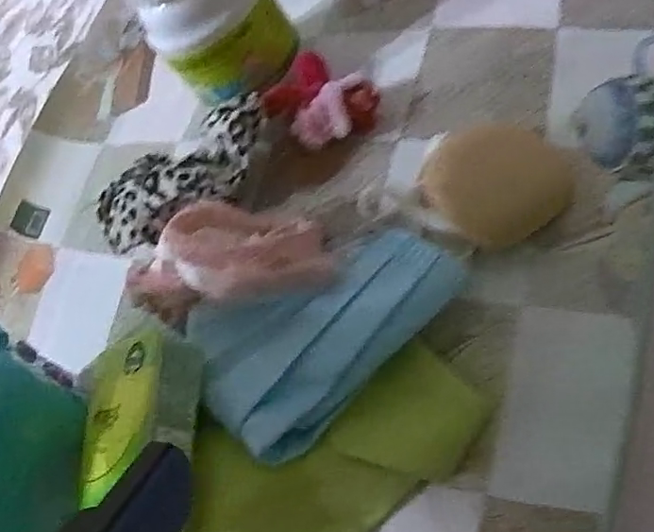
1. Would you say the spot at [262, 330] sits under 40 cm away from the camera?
Yes
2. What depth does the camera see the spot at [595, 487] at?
Approx. 15.8 cm
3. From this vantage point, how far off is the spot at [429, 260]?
Approx. 18.5 cm
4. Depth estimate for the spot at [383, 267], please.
Approx. 18.6 cm
